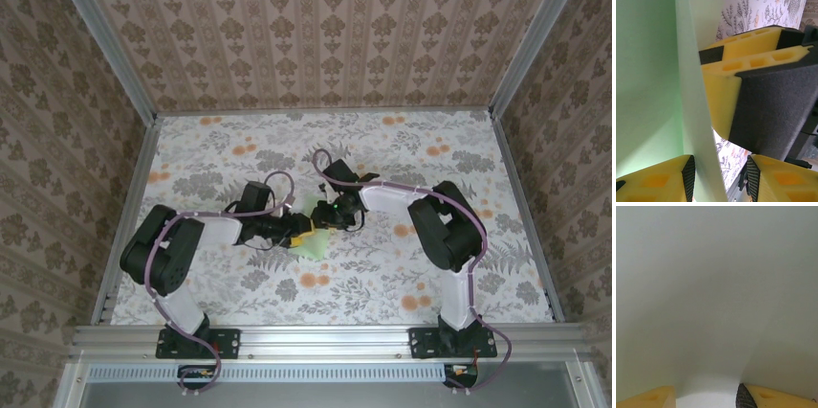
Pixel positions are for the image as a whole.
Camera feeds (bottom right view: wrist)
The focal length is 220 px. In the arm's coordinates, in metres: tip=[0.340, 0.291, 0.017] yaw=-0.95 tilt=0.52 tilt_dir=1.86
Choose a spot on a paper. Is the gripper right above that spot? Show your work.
Paper: at (722, 277)
Going straight down, the gripper lands at: (715, 387)
Offset right in the picture ≈ 0.004 m
Offset up in the picture ≈ 0.049 m
Picture right, in the arm's axes = (cos(yaw), sin(yaw)) = (cos(-0.95), sin(-0.95)) = (0.582, -0.813)
Picture up, in the arm's axes = (-sin(yaw), cos(yaw)) = (0.813, 0.582)
Move = offset right × picture right + offset up × picture up = 0.004 × (0.582, -0.813) + 0.049 × (0.813, 0.582) = (0.042, 0.025) m
Target = tip + move = (0.340, 0.291) + (0.042, 0.025) = (0.382, 0.316) m
Distance to move = √(0.042² + 0.025²) = 0.049 m
Lined up (within 0.02 m)? 0.049 ≥ 0.02, so no
